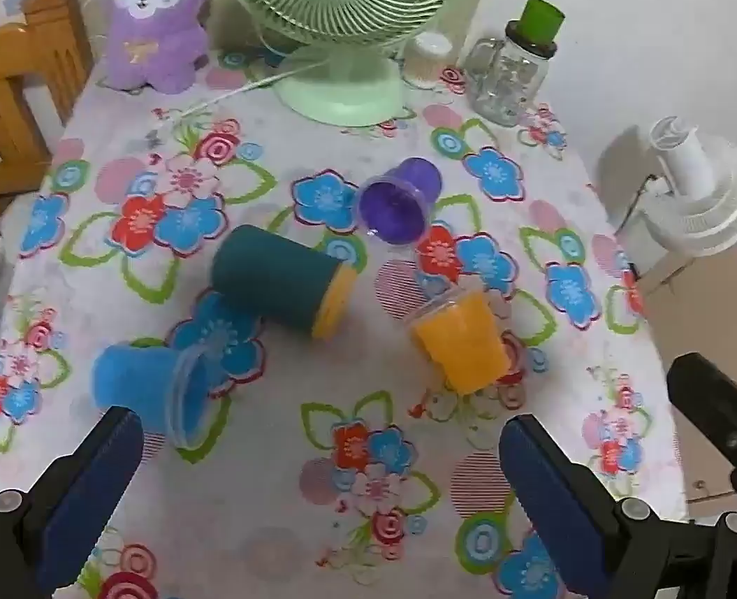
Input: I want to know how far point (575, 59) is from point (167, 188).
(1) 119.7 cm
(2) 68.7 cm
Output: (2)
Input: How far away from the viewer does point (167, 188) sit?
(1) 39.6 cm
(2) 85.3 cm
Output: (1)
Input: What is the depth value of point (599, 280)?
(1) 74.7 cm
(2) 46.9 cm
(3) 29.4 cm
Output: (2)
